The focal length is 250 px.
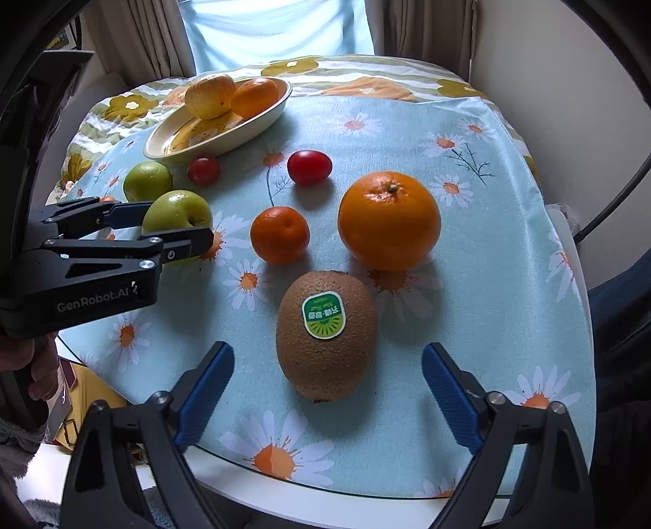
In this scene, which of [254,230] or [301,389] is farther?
[254,230]

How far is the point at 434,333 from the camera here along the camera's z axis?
132 mm

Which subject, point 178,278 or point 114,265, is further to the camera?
point 178,278

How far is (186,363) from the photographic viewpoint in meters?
0.136

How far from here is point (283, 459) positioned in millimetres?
105

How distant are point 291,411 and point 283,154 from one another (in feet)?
0.706

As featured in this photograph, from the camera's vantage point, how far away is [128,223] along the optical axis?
0.466ft

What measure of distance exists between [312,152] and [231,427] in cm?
19.6

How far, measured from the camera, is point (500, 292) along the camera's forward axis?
0.138m

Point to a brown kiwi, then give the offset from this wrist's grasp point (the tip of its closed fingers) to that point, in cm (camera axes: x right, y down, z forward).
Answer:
(325, 333), offset (-0.1, -1.3, -2.6)

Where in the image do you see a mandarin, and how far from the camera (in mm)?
(279, 233), 139 mm

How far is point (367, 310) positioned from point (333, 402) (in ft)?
0.175

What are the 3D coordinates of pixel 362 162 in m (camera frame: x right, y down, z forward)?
(0.032, -0.101, 0.201)

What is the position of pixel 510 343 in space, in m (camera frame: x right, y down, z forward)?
(0.116, 0.041, 0.121)

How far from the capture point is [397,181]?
0.123 m

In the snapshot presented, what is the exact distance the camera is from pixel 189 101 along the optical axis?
227 mm

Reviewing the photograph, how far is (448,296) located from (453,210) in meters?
0.073

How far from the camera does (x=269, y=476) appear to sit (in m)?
0.101

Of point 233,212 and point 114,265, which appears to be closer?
point 114,265
